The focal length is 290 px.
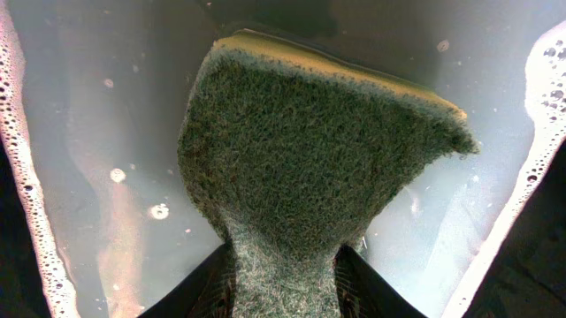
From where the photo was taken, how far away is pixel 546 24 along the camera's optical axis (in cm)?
8.0

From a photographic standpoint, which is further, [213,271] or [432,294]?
[432,294]

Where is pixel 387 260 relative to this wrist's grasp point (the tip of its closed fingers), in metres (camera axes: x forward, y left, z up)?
(0.018, -0.042, -0.006)

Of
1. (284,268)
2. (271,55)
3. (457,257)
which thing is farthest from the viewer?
(457,257)

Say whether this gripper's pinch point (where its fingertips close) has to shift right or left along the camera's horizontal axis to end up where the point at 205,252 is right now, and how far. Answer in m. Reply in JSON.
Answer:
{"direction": "left", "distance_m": 0.028}

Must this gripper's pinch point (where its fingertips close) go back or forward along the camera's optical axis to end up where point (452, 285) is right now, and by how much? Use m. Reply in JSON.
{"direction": "forward", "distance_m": 0.028}

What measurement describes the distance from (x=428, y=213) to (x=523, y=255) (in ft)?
0.147

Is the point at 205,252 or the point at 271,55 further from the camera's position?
the point at 205,252

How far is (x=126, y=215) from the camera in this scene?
0.099m

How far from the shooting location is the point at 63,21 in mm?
73

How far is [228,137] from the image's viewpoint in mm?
74

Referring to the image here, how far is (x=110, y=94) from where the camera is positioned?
82mm

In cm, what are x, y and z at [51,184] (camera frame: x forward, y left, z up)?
(9.2, 7.6, -0.8)

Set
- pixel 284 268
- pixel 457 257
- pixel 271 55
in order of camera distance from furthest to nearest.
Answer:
pixel 457 257 → pixel 284 268 → pixel 271 55

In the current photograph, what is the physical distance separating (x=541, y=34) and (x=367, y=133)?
0.060 m

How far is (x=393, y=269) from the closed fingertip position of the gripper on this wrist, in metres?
0.051

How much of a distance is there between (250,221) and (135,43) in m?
0.058

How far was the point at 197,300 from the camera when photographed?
6.1cm

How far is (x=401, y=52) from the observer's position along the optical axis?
0.259 ft

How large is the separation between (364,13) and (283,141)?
4.1cm

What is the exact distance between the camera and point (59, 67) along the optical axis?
7.8 centimetres

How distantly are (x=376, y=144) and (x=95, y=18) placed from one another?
80mm

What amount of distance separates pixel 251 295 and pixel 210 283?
0.030 meters

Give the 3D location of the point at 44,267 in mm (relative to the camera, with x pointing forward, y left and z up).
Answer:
(106, 89, -40)

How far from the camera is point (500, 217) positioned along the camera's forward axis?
109mm

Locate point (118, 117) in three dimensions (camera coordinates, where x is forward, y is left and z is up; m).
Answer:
(0.085, 0.049, 0.013)
